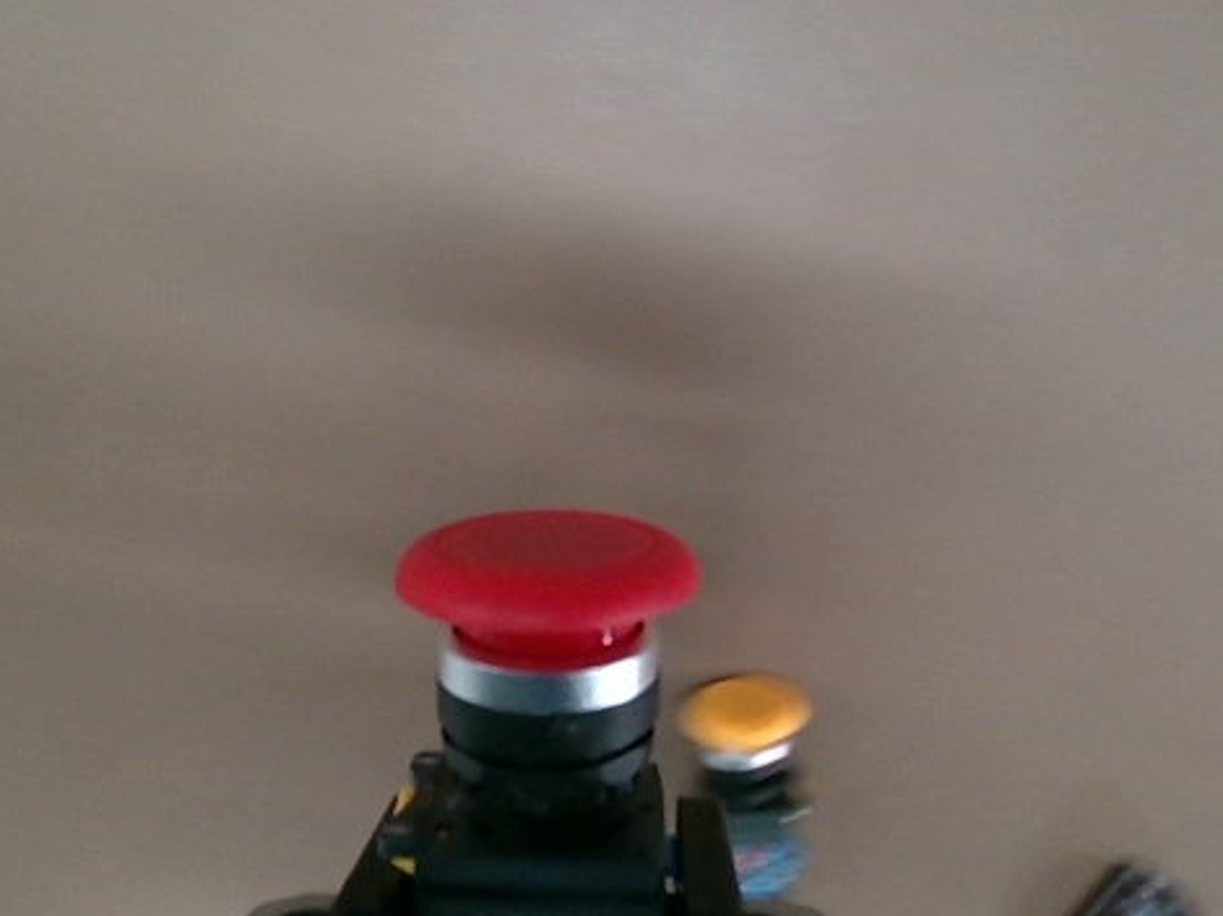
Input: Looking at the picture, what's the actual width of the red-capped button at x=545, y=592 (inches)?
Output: 1.6 in
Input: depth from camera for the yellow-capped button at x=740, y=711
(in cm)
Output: 35.9 cm
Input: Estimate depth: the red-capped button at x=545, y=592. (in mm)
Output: 133 mm
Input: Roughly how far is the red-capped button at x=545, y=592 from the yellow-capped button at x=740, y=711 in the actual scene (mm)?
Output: 241 mm
